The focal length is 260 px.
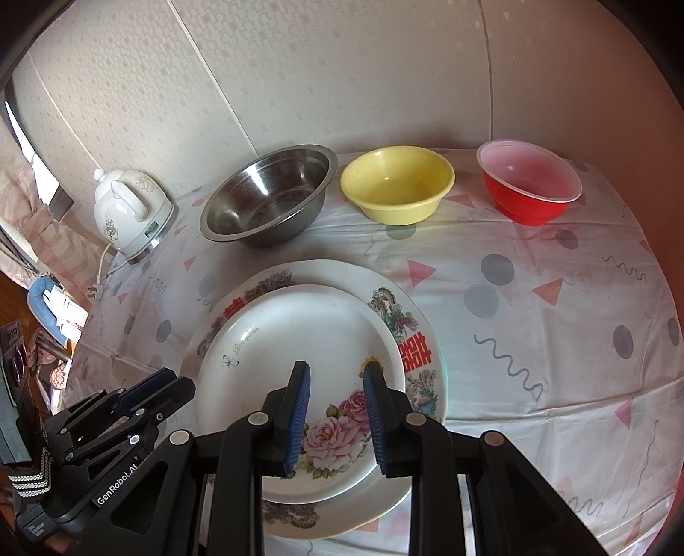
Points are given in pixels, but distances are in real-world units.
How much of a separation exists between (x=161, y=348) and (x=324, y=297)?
22.2 cm

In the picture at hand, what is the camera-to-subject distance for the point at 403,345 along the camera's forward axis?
0.158 meters

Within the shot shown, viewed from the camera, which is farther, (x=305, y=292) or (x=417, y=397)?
(x=305, y=292)

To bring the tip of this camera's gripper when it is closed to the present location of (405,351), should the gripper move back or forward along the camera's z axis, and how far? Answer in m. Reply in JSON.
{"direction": "forward", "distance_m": 0.027}

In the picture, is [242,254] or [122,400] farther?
[242,254]

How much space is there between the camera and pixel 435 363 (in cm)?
14.0

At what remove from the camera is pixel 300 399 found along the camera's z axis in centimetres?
9.2

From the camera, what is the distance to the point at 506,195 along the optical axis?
0.188 m

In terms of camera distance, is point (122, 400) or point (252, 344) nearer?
point (122, 400)

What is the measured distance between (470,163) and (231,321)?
0.332 m

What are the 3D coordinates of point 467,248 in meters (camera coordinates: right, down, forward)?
(0.118, -0.046, 0.214)

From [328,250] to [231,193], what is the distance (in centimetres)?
17.5

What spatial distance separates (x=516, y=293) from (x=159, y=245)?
52.6cm

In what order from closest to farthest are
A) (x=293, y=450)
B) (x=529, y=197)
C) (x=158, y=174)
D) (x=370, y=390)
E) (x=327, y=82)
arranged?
(x=293, y=450) → (x=370, y=390) → (x=529, y=197) → (x=327, y=82) → (x=158, y=174)

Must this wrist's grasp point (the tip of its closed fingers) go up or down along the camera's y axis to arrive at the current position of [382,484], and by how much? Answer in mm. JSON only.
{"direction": "down", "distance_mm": 64}

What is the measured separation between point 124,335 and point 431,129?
56.3 cm

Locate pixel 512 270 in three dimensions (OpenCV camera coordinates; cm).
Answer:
(15.1, -2.5, 18.9)

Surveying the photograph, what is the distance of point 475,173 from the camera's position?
26.4 centimetres

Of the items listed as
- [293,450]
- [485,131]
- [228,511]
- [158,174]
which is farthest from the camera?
[158,174]

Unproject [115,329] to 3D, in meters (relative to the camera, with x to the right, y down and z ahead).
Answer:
(-0.365, 0.051, 0.317)

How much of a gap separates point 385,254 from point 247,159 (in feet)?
1.100

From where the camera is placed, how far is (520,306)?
0.172 meters

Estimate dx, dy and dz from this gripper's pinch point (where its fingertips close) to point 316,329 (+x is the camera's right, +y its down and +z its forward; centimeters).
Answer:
(-1.6, -1.4, 6.7)

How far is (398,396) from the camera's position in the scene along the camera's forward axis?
0.301 ft

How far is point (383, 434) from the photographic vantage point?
0.237 feet

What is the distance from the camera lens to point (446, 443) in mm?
62

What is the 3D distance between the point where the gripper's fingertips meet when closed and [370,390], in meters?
0.030
